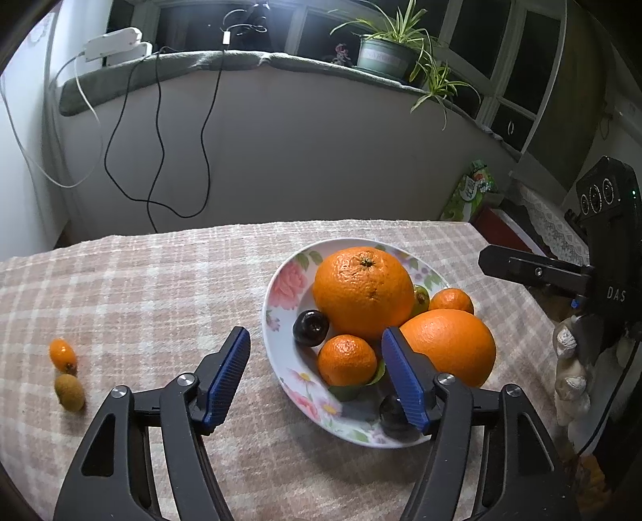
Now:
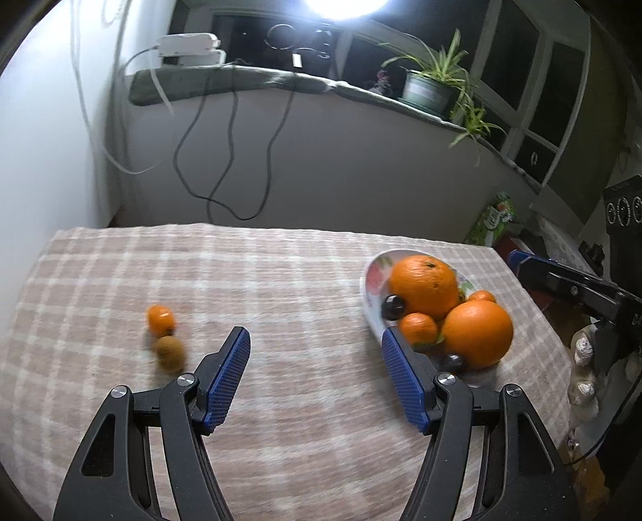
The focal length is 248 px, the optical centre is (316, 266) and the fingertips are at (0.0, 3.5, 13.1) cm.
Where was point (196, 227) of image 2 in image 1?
[106, 241]
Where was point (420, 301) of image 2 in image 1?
[350, 319]
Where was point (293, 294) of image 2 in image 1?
[192, 313]
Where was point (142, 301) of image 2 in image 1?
[53, 333]
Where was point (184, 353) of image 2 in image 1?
[82, 392]
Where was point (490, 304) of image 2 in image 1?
[458, 313]
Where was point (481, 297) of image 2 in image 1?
[449, 299]
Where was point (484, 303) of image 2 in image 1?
[449, 313]
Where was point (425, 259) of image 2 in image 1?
[360, 254]
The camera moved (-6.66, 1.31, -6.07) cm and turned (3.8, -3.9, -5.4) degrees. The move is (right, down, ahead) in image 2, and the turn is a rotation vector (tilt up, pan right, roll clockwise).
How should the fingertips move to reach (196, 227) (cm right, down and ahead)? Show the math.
Match in image 1: (106, 241)
Lens distortion: too large to triangulate
Depth by eye ≈ 27.5 cm
Right of the camera ≈ -14.6 cm
Down from the camera ≈ -4.8 cm
From the fingertips = (right, down, depth) - fingertips = (-14.6, -4.8, 27.5) - (0.0, 3.5, 13.1) = (-14.6, -8.3, 14.4) cm
Between the fingers? no
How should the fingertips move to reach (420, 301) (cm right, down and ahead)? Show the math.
Match in image 1: (350, 319)
Lens distortion: too large to triangulate
Depth by eye ≈ 20.9 cm
Right of the camera ≈ 9.5 cm
Down from the camera ≈ 3.2 cm
From the fingertips = (right, down, depth) - fingertips = (9.5, 3.2, 20.9) - (0.0, 3.5, 13.1) = (9.5, -0.3, 7.8) cm
Between the fingers? no
